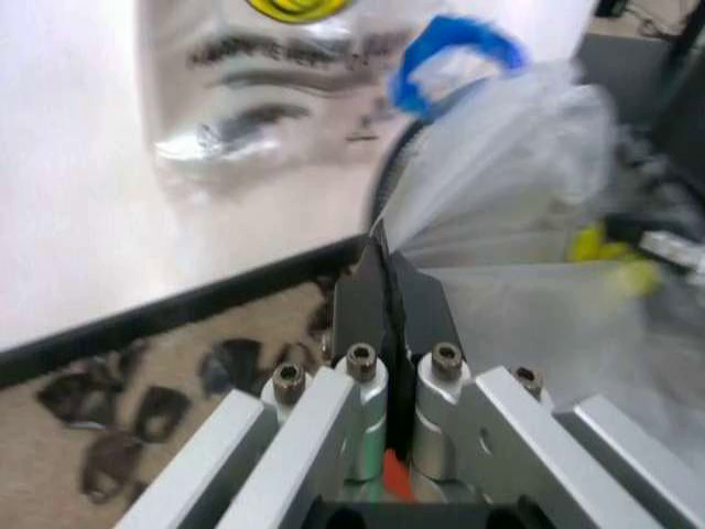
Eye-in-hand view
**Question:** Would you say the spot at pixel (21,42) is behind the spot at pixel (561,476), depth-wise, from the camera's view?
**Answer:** Yes

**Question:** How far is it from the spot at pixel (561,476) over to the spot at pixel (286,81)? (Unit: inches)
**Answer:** About 15.2 inches

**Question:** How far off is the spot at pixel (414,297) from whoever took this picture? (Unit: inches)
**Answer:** About 4.3 inches

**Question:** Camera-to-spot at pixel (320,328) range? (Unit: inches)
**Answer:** About 22.4 inches

